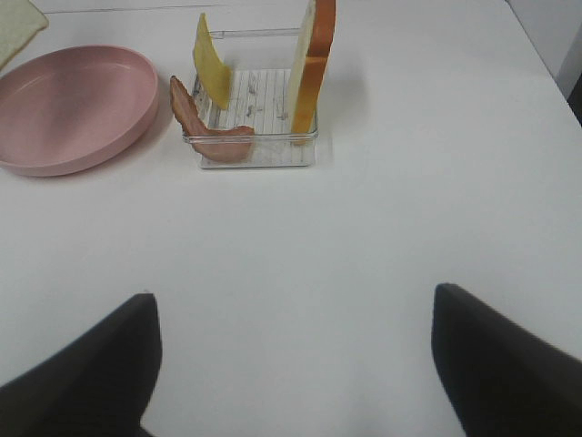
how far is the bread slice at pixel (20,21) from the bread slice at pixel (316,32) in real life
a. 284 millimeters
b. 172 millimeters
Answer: a
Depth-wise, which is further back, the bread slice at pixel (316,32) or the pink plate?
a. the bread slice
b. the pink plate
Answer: b
